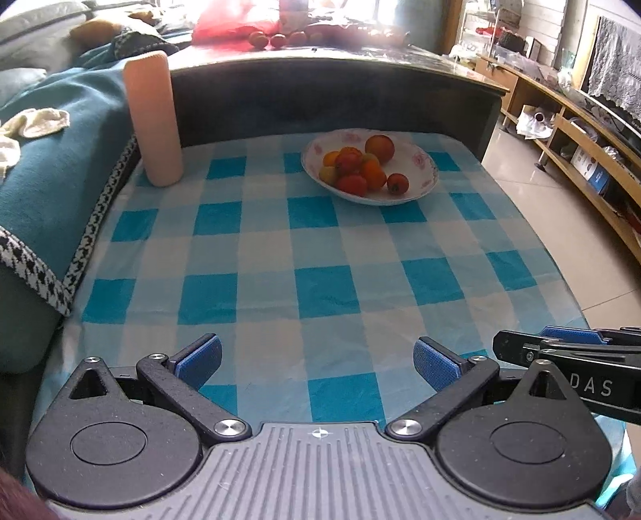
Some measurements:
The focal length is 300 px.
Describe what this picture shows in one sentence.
A black and grey gripper with blue pads faces a table covered in a blue and white checked cloth, with a plate of tomatoes and a pink cylinder on it, in a room with a sofa and wooden shelving.
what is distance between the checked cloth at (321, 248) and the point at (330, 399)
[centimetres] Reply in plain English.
About 15.9cm apart.
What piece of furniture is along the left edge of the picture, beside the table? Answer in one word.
Sofa
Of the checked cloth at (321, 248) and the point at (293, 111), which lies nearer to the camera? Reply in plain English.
The closer one is the checked cloth at (321, 248).
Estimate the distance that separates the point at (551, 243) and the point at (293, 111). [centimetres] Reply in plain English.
Straight line: 91.6cm.
